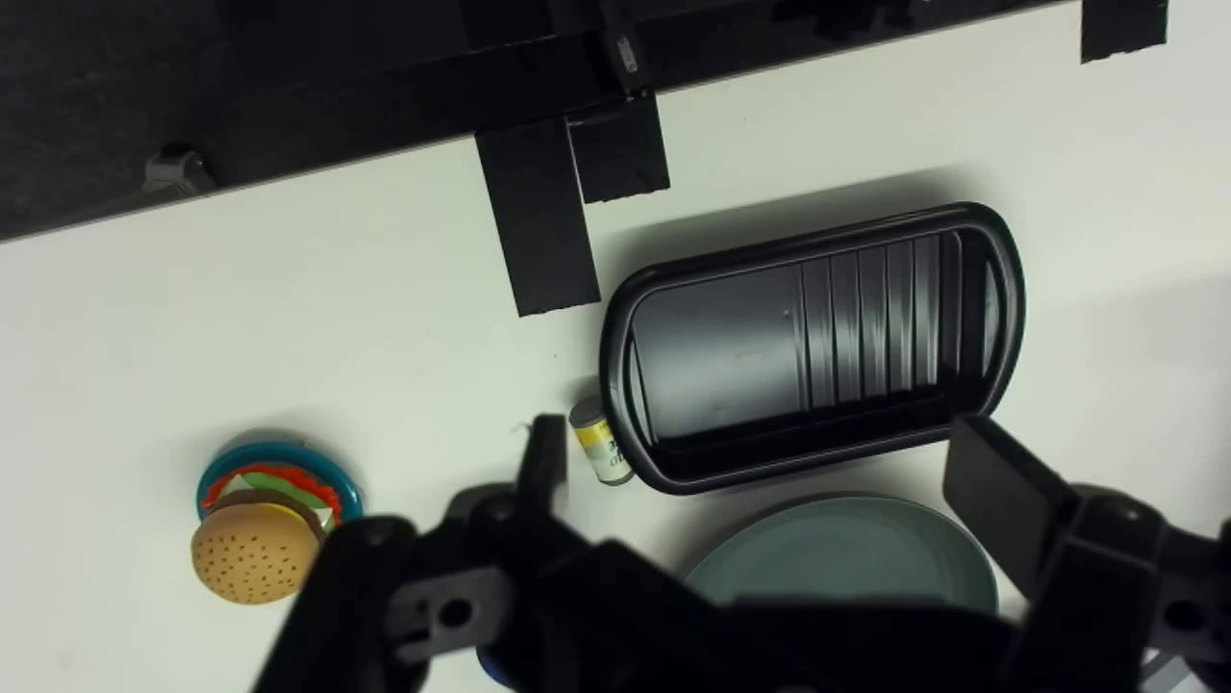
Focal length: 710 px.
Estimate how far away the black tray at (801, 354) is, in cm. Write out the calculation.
Actual span ≈ 25.6 cm
Edge pixels: (602, 394), (1024, 306)
Span in pixels = sqrt((1024 - 602)^2 + (394 - 306)^2) = 431 px
Depth = focal length * actual span / span in pixels = 710 * 25.6 / 431 = 42.2 cm
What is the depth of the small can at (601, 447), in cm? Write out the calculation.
Actual span ≈ 5.7 cm
Edge pixels: (581, 402), (617, 484)
Span in pixels = sqrt((617 - 581)^2 + (484 - 402)^2) = 90 px
Depth = focal length * actual span / span in pixels = 710 * 5.7 / 90 = 45.0 cm
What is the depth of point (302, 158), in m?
1.094
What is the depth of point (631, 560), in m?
0.095
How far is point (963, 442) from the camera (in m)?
0.153
